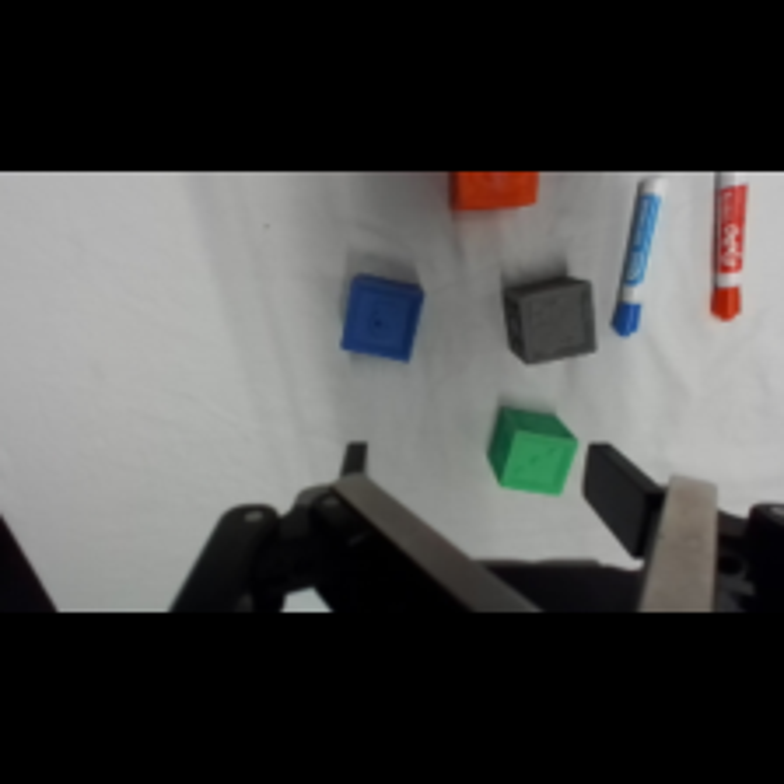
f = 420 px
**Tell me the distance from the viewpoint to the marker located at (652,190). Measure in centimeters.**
32.9 cm

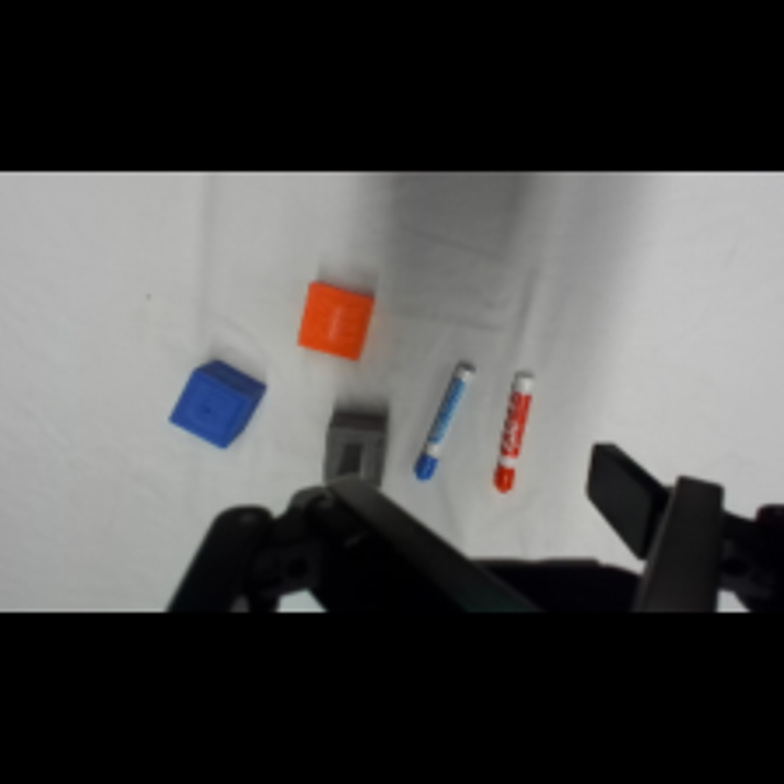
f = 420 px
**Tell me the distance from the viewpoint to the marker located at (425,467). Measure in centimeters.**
43.3 cm

